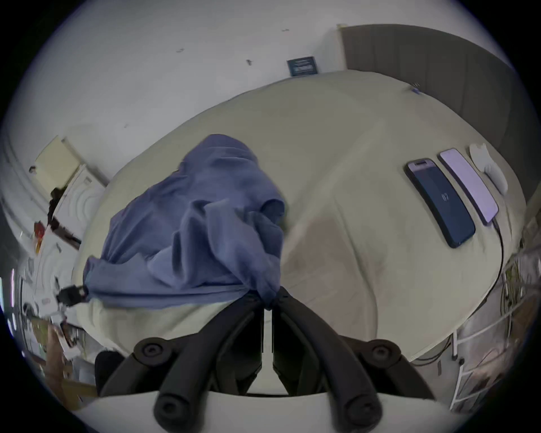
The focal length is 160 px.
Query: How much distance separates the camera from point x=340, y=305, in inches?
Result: 5.3 inches
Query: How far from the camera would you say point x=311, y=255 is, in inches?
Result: 6.8 inches
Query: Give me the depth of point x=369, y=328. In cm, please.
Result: 11.1 centimetres
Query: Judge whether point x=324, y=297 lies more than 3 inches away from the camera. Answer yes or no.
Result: Yes
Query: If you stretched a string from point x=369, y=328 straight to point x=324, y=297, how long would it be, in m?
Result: 0.059 metres
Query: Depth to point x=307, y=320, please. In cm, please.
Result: 6.3 centimetres
